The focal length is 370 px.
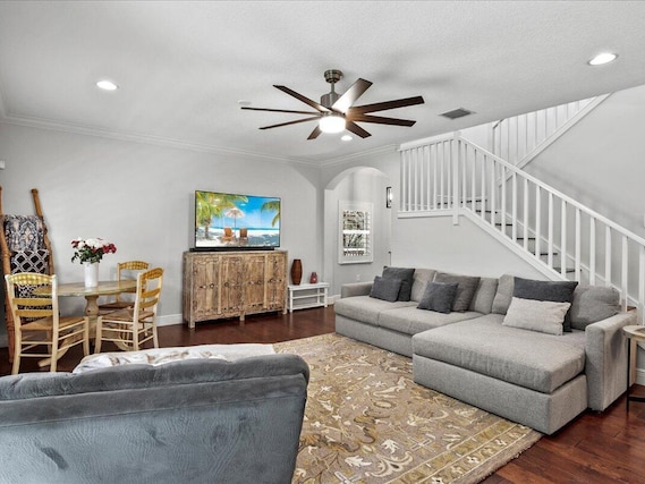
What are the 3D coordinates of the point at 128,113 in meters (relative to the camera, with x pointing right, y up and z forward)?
(-2.23, 1.47, 4.22)

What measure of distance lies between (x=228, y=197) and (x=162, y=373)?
4.84 metres

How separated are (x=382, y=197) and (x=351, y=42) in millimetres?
5601

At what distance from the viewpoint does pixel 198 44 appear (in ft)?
8.76

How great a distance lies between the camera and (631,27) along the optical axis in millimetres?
2534

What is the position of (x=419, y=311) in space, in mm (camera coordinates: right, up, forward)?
(1069, -762, 4166)

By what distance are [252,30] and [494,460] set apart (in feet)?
10.2

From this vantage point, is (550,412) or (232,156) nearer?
(550,412)

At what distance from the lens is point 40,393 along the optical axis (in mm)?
1050

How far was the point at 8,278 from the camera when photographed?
3.21 m

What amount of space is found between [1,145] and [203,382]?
15.7ft

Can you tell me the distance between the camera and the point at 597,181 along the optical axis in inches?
170

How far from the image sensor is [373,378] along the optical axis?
136 inches

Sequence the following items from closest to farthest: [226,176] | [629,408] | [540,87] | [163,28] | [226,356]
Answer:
1. [226,356]
2. [163,28]
3. [629,408]
4. [540,87]
5. [226,176]

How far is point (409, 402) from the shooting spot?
9.77 ft

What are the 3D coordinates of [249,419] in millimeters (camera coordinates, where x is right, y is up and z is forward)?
(-233, -569, 1188)

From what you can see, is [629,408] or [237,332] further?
[237,332]

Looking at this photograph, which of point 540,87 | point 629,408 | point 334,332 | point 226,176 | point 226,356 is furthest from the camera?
point 226,176

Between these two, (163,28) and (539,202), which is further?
(539,202)

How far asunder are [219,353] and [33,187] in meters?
4.10

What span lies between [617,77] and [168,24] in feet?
12.0

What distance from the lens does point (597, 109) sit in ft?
14.1

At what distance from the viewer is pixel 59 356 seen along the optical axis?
345 centimetres
